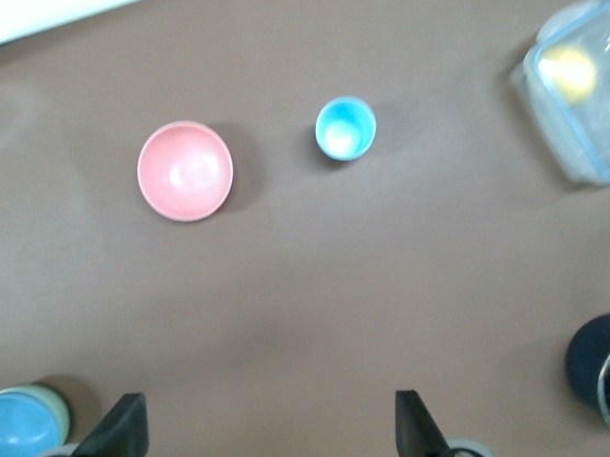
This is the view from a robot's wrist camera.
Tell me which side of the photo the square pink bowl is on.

The pink bowl is on the left side, but it is round rather than square.

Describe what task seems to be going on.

possibly picking up or sorting tableware

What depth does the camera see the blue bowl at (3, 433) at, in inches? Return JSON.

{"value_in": 24.9}

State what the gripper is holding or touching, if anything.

nothing clearly visible

